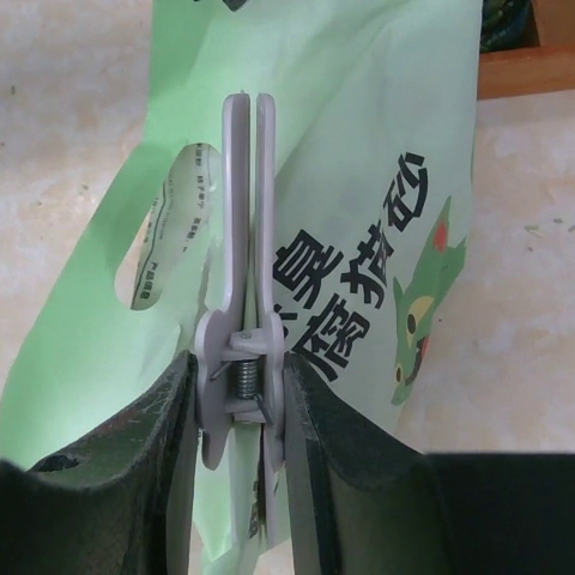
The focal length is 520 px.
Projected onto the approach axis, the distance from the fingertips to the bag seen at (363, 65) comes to 9 cm.
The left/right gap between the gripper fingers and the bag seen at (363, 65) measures 4 cm to the right.
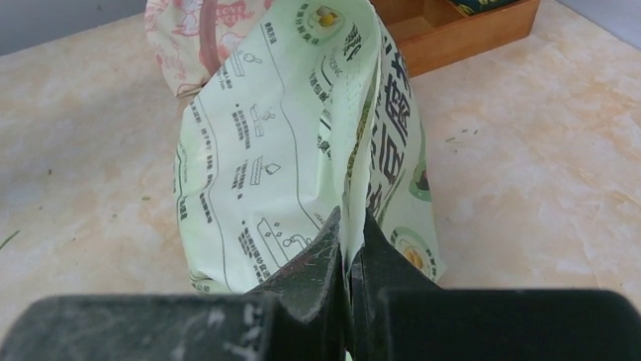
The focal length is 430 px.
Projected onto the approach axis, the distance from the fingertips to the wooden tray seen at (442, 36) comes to 29 cm.
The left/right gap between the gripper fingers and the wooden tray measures 8 cm to the right.
